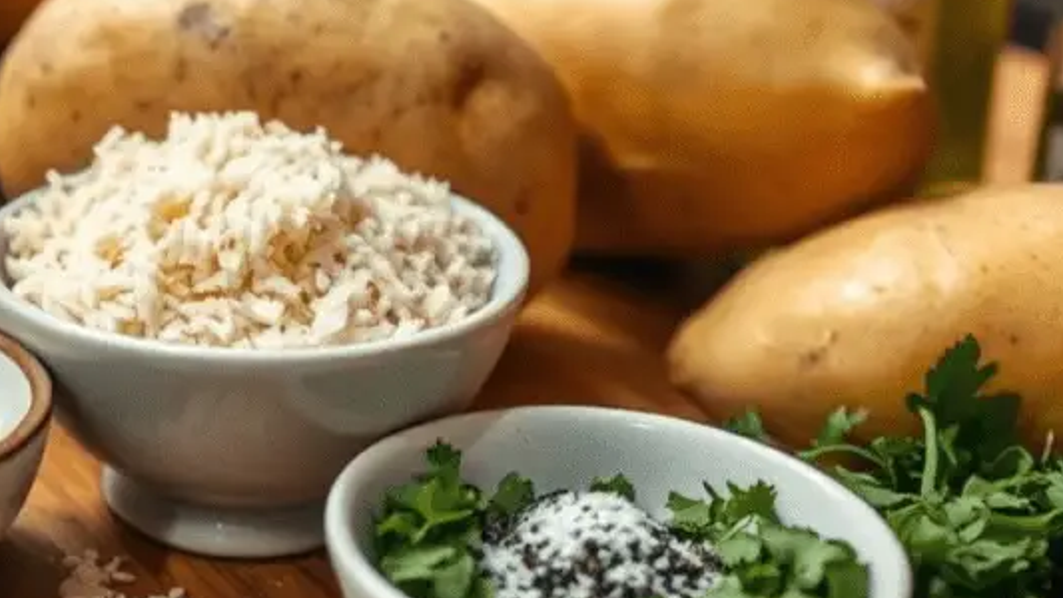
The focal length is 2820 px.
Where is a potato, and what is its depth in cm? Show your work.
Position in the image: (292, 72)
Edge pixels: (22, 32), (571, 118)
Apparent size = √((571 - 22)² + (118 - 32)²) = 556 px
Physical size ≈ 12.9 cm
Distance from the camera = focal length · physical size / apparent size = 2820 · 12.9 / 556 = 65.4 cm
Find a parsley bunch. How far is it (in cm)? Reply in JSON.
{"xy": [1030, 579], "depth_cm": 54.8}
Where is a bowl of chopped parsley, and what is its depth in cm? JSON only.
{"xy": [613, 591], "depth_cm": 51.7}
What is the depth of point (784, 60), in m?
0.672
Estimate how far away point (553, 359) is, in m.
0.689
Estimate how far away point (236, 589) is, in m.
0.579
